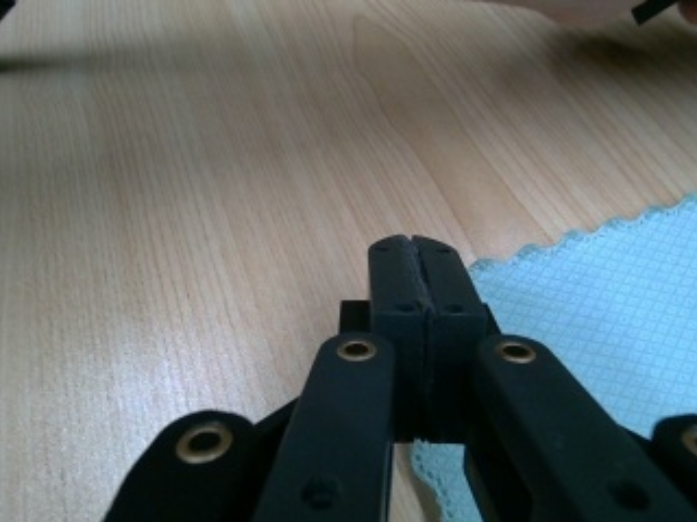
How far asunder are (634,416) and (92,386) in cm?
12.9

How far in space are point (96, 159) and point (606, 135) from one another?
0.168m

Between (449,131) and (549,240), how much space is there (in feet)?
0.165

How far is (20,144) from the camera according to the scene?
15.4 cm

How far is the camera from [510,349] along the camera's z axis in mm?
71

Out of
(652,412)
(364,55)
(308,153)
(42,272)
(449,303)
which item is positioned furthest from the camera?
(364,55)

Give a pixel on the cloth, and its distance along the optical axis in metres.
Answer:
(671, 314), 0.123 metres

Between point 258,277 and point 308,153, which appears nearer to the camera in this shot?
point 258,277

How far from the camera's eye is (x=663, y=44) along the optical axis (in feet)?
0.607

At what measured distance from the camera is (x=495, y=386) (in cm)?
6.4

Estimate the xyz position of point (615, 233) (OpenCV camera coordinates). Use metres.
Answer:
(0.080, -0.008, 0.137)

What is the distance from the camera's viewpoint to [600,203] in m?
0.143

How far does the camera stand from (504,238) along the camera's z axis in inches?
5.35

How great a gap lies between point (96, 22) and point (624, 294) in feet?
0.689

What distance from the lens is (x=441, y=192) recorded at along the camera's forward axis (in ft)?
0.475

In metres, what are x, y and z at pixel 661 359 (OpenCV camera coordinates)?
(0.080, 0.025, 0.117)

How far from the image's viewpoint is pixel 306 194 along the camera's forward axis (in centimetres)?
14.4

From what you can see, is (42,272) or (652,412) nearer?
(652,412)
